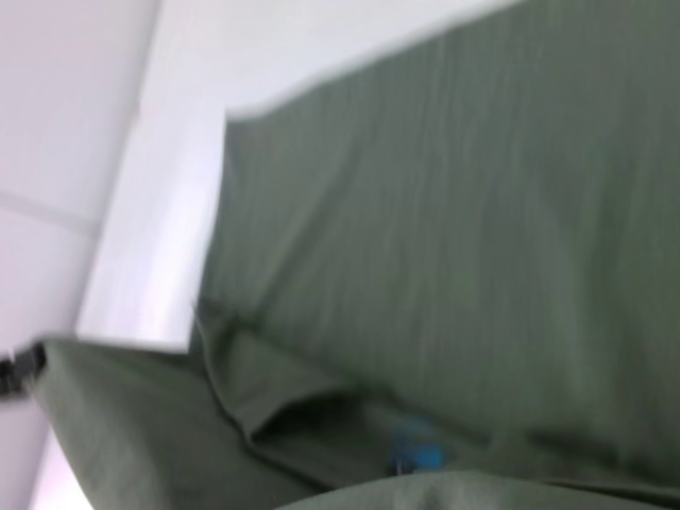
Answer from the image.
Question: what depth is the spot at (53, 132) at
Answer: Around 848 millimetres.

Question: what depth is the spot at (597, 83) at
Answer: Around 337 millimetres.

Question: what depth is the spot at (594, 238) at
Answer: Around 313 millimetres.

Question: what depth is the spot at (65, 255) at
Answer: Around 860 millimetres.

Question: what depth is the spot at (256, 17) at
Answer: Around 690 millimetres.

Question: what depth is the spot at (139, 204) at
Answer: Around 817 millimetres.

